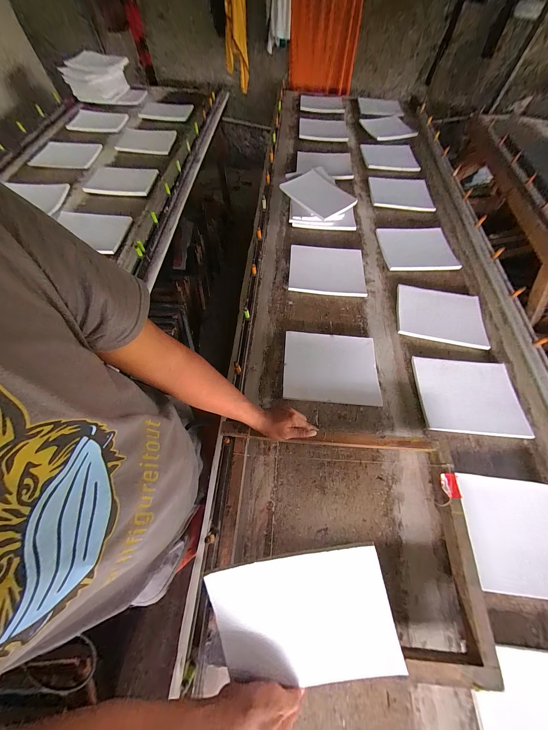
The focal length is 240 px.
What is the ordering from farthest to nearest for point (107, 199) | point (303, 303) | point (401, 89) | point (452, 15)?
point (401, 89) > point (452, 15) > point (107, 199) > point (303, 303)

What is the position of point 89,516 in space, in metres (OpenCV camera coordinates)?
(-0.193, 0.158, 0.257)

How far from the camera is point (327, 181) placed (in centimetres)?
98.2

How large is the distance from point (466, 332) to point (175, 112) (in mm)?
1669

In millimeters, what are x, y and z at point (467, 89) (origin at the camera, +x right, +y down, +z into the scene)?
(1248, -1777, 1497)

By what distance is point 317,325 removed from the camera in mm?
765

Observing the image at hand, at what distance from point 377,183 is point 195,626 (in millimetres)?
1535

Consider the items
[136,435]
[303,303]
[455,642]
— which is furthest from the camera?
[303,303]

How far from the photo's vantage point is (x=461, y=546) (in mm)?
479

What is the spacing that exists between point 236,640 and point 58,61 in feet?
7.473

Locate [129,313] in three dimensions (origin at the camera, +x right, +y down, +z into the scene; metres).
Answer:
(-0.178, -0.065, 0.299)

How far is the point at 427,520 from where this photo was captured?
54.0 cm

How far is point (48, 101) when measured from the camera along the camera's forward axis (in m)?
1.178

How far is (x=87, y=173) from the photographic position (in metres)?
1.026

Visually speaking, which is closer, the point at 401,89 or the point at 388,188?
the point at 388,188

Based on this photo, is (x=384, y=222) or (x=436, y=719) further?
(x=384, y=222)

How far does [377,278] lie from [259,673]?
0.982 meters

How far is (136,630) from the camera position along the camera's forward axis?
3.261ft

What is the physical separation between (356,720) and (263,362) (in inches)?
27.65

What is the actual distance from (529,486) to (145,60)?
2.728 meters

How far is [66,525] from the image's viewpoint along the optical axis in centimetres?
23.5

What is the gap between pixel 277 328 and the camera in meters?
0.763

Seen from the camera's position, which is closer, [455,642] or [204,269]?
[455,642]
